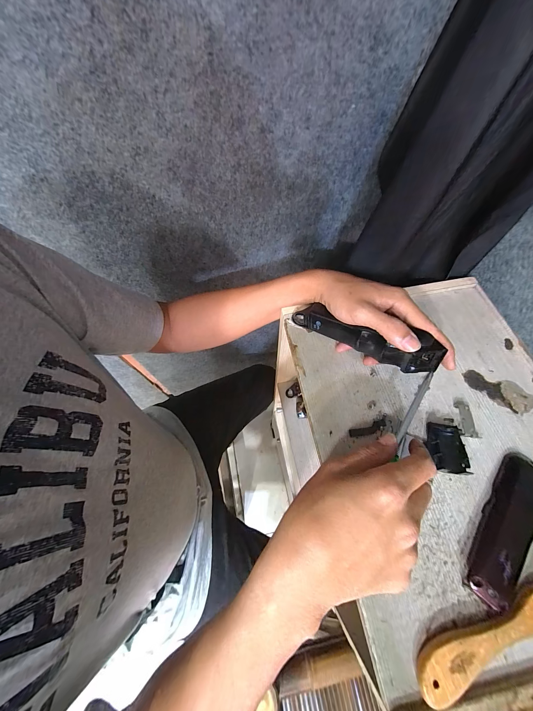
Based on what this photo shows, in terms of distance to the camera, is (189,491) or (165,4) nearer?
(165,4)

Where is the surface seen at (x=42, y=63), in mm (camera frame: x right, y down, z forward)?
(-218, -285, 241)

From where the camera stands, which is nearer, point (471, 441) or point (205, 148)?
point (471, 441)

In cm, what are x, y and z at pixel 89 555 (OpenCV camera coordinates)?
(-15.1, 17.1, 21.0)

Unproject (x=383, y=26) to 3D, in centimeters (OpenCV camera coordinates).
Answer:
(12.9, -36.4, 27.2)

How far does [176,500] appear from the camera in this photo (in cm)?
37.8

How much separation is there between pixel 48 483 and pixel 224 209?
420 mm

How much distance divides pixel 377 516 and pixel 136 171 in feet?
1.55

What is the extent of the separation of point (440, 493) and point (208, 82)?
51.6cm

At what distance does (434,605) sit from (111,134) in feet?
1.97

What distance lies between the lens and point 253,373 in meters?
0.77

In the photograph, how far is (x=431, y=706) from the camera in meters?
0.19

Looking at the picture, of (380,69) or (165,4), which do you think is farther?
(380,69)

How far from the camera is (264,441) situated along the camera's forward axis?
1.15 m

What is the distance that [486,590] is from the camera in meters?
0.21

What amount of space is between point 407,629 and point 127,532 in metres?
0.28

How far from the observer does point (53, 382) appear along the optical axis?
0.22 metres

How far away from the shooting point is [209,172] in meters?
0.36

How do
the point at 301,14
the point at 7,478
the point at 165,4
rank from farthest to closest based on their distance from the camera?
the point at 301,14
the point at 165,4
the point at 7,478

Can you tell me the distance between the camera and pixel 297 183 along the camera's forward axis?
39.7cm

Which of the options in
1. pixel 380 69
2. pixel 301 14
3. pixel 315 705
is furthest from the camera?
pixel 315 705

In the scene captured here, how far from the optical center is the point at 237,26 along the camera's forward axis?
24.9 cm

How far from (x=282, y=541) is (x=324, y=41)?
1.611 feet
